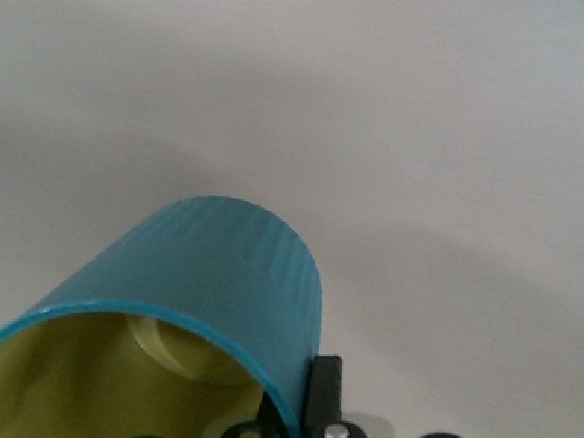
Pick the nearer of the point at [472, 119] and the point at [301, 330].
The point at [301, 330]

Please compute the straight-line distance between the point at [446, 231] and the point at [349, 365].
3.9 inches

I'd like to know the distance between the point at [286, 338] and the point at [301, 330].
0.5 inches

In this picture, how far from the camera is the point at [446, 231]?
12.7 inches

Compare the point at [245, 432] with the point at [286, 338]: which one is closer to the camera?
The point at [245, 432]

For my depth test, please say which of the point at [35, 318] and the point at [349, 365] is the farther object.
The point at [349, 365]

